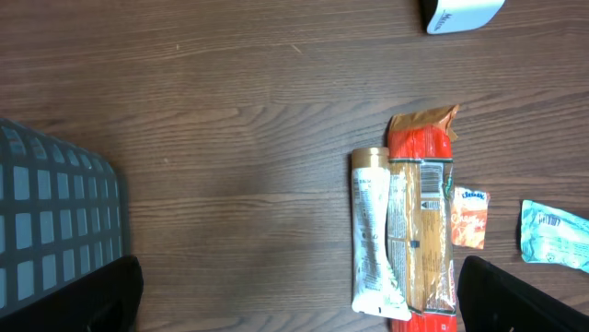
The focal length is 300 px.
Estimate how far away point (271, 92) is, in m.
0.426
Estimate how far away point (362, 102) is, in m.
0.423
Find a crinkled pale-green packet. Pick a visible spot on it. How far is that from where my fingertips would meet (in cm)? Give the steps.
Where the fingertips would meet: at (292, 273), depth ≈ 9.5 cm
Crinkled pale-green packet: at (555, 231), depth ≈ 39.2 cm
Ahead = object depth - fingertip depth = 39.2 - 9.5 = 29.7 cm
Right of the fingertips ≈ 34.5 cm
Down from the fingertips ≈ 5.1 cm
Total distance = √(ahead² + right² + down²) = √(29.7² + 34.5² + 5.1²) = 45.8 cm
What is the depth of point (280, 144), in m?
0.419
